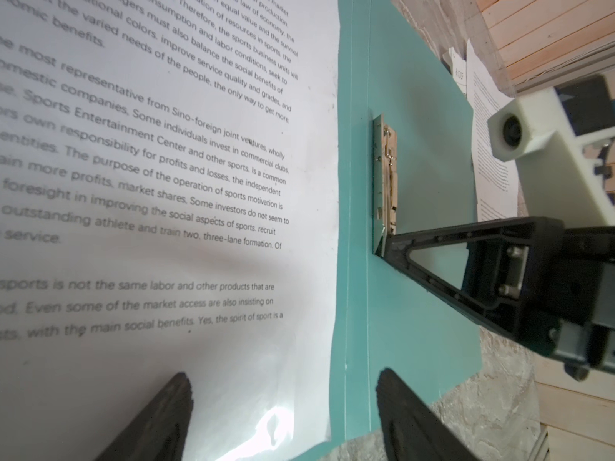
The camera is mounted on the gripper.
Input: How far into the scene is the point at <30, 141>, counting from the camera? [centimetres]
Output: 6.8 centimetres
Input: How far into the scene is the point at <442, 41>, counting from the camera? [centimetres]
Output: 32.9 centimetres
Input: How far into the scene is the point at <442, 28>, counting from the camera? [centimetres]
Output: 33.2 centimetres
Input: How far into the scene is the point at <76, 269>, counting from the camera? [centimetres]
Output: 7.3 centimetres
